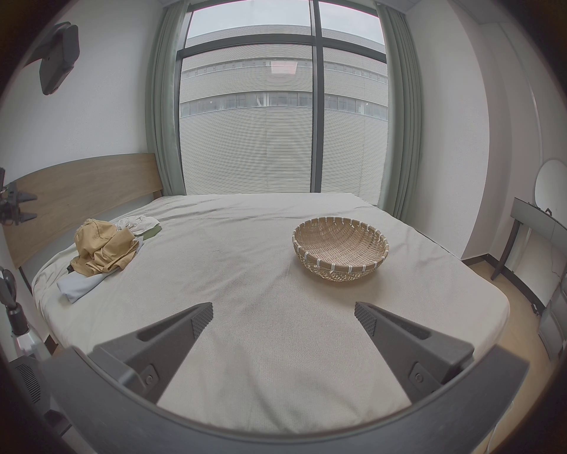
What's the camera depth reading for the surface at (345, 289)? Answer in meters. 0.337m.
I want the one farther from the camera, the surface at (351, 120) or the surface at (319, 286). The surface at (351, 120).
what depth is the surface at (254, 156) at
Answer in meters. 1.416m.
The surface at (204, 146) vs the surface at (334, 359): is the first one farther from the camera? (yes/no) Yes.
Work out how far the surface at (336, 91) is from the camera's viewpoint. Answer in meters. 1.100m.
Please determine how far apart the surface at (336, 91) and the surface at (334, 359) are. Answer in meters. 1.804m.
